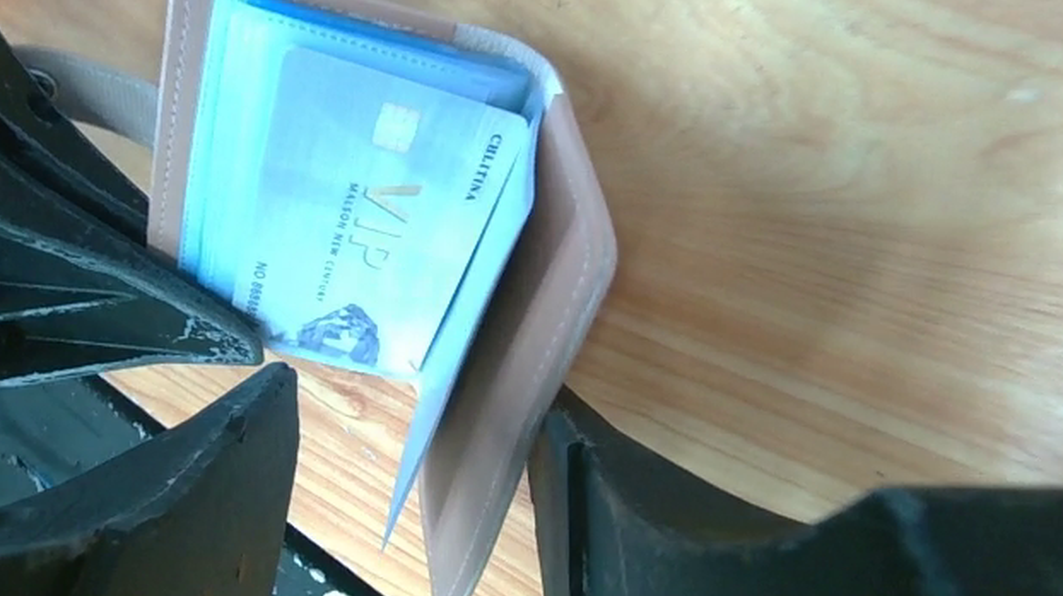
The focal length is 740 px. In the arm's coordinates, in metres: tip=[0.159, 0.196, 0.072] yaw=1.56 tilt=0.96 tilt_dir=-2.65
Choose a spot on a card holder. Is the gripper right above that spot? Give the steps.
Card holder: at (554, 280)
Spot straight below the gripper: (468, 365)
Error right in the image ≈ 0.030 m
Error up in the image ≈ 0.021 m
Image right, in the arm's axes = (cos(yaw), sin(yaw)) = (cos(1.56), sin(1.56)) = (0.011, 1.000)
Image up, in the arm's axes = (-sin(yaw), cos(yaw)) = (-1.000, 0.011)
Move = error right * image right + error up * image up = 0.030 * (0.011, 1.000) + 0.021 * (-1.000, 0.011) = (-0.021, 0.030) m
Target = tip + move = (0.159, 0.196) + (-0.021, 0.030) = (0.138, 0.226) m
Distance to move = sqrt((-0.021)^2 + 0.030^2) = 0.037 m
Lined up (within 0.02 m)? 0.037 >= 0.02, so no
